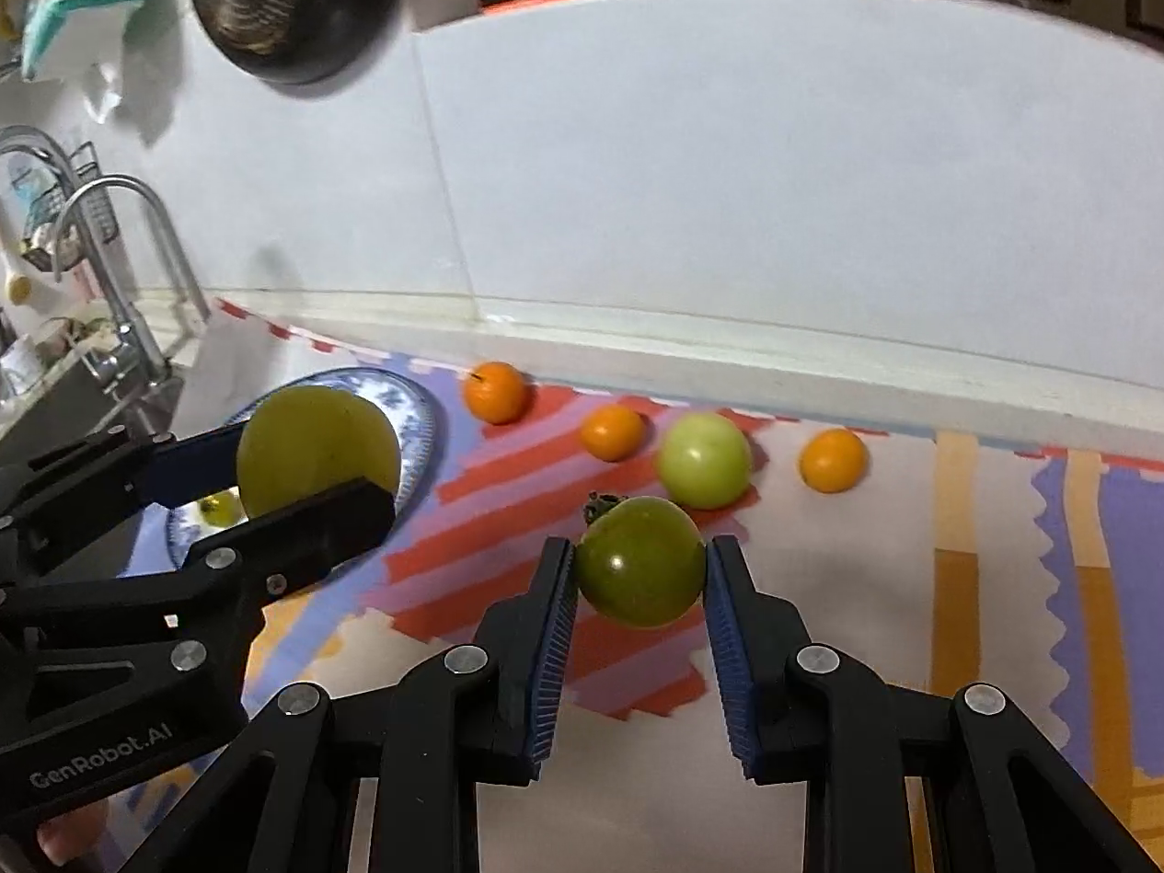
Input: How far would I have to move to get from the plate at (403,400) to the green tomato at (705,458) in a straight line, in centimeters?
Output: 22.6 cm
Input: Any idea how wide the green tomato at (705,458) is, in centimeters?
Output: 4.9 cm
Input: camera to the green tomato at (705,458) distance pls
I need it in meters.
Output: 0.278 m
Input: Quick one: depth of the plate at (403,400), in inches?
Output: 14.9 in
